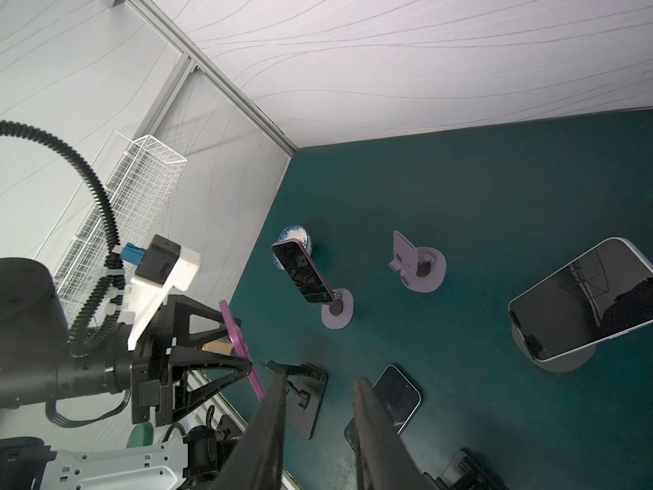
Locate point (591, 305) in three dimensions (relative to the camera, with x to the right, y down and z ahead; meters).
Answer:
(0.274, 0.058, 0.299)

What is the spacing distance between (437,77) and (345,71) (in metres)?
0.185

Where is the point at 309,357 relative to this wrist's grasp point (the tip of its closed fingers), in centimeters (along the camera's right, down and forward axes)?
(-3.4, 17.8, 50.4)

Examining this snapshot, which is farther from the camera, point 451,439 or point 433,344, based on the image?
point 433,344

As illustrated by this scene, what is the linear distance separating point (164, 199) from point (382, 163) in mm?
562

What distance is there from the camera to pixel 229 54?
2.147 feet

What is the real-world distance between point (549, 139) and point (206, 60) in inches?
30.80

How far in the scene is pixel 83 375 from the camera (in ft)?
0.797

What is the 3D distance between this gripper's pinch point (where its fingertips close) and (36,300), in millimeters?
252

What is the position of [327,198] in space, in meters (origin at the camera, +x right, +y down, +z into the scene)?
(0.004, -0.123, 0.770)

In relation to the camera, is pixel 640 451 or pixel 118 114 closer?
pixel 640 451

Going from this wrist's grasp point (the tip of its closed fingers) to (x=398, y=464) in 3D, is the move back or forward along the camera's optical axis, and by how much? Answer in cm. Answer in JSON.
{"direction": "back", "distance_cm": 3.2}

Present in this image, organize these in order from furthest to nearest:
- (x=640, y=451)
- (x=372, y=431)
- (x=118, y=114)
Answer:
(x=118, y=114)
(x=640, y=451)
(x=372, y=431)

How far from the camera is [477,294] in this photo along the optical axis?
46.5 centimetres

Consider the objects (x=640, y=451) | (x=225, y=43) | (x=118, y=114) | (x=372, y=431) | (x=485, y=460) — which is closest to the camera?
(x=372, y=431)

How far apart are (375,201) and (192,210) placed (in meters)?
0.491

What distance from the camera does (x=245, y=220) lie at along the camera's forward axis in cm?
86.5

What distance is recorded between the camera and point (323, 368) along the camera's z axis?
0.570 metres

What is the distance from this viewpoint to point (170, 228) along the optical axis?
708 millimetres

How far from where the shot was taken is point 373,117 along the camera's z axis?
0.679 meters

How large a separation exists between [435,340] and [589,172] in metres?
0.341

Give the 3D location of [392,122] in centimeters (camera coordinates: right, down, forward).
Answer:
(16.0, -27.9, 67.1)

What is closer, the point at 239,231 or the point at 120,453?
the point at 120,453

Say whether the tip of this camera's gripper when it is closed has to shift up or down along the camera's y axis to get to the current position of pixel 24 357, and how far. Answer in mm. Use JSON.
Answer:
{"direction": "down", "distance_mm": 40}

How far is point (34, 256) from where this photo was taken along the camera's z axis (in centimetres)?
51.3

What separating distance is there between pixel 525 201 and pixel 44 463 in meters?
0.789

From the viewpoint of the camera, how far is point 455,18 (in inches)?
16.39
